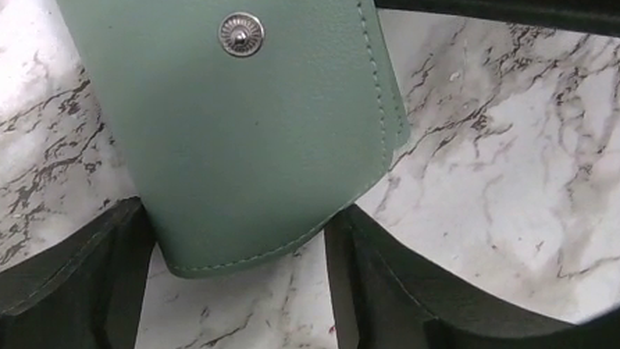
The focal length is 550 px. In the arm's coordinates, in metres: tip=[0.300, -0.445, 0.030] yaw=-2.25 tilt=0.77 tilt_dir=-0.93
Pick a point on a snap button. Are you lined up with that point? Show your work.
Snap button: pixel (243, 32)
Spot straight below the gripper: (237, 213)
Offset right in the image: about -0.003 m
Offset up in the image: about 0.047 m
Image right, in the arm's axes = (cos(yaw), sin(yaw)) = (cos(-2.25), sin(-2.25)) = (-0.628, -0.778)
Image up, in the arm's axes = (-sin(yaw), cos(yaw)) = (0.778, -0.628)
Move = offset right * image right + offset up * image up = -0.003 * (-0.628, -0.778) + 0.047 * (0.778, -0.628) = (0.038, -0.027) m
New position = tip + move = (0.300, -0.445) + (0.038, -0.027) = (0.338, -0.472) m
Length of the move = sqrt(0.038^2 + (-0.027)^2) = 0.047 m
Lined up (within 0.02 m)? 0.047 >= 0.02, so no
